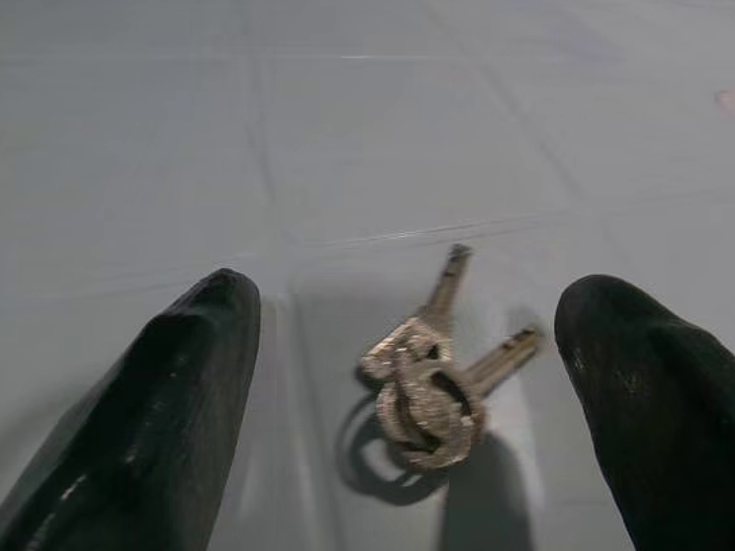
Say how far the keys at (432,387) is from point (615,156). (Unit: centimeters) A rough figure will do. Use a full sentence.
Taking depth into account, the keys at (432,387) and point (615,156) are 15 cm apart.
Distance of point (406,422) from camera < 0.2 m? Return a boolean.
True
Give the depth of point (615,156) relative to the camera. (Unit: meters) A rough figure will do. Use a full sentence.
From the viewpoint of this photo, point (615,156) is 0.22 m away.
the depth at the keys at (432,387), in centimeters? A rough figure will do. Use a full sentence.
From where the picture was taken, the keys at (432,387) is about 11 cm away.
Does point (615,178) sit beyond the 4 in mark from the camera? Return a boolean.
True
